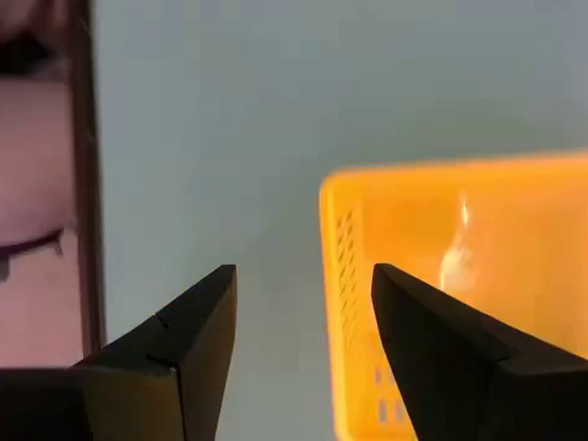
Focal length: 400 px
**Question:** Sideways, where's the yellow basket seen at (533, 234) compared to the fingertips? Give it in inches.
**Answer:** Close to 4.4 inches right.

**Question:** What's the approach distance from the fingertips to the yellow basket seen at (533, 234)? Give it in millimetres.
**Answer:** 78 millimetres more.

